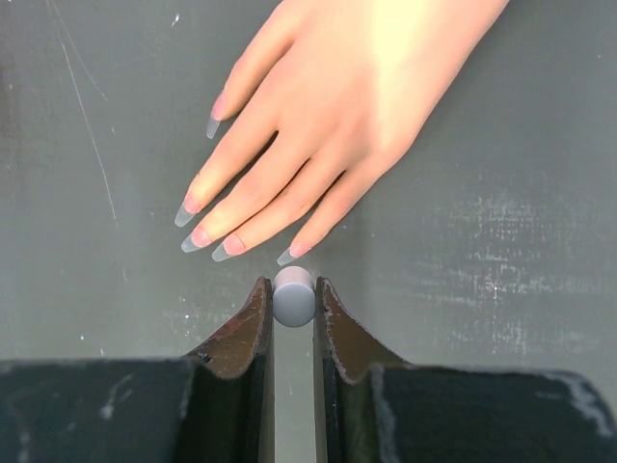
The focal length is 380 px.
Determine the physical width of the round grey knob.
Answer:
Around 0.014 m
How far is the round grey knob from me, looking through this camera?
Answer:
Around 0.126 m
